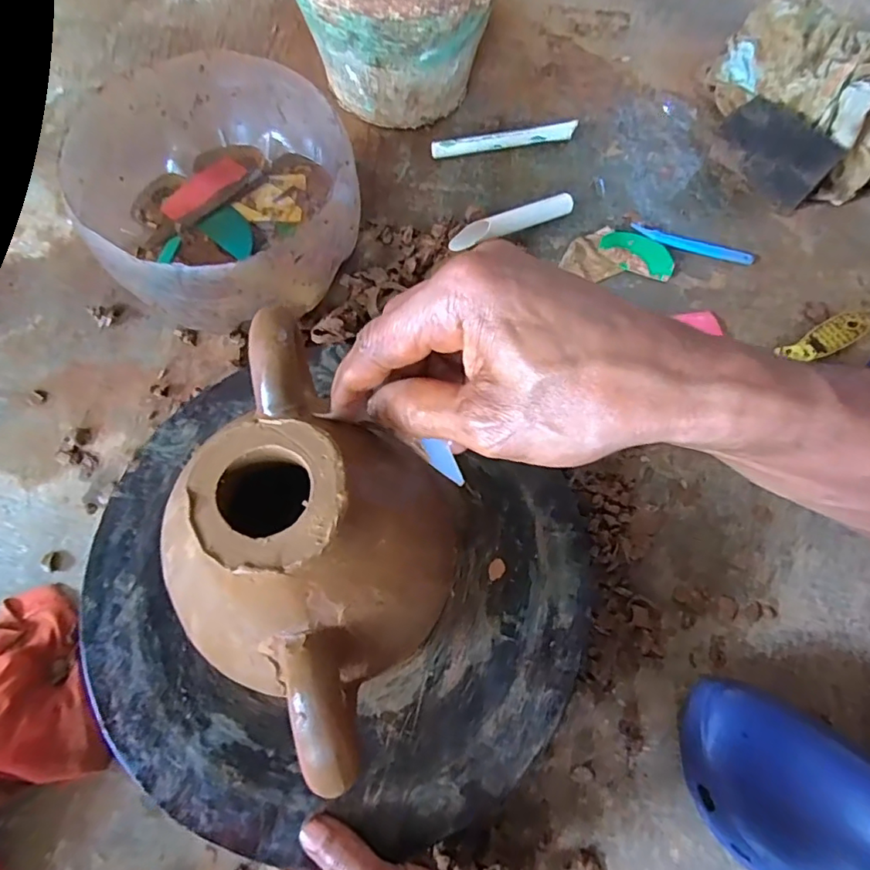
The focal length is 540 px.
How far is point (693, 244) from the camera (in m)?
0.589
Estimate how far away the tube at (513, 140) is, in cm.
63.6
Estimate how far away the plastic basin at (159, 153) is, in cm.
51.9
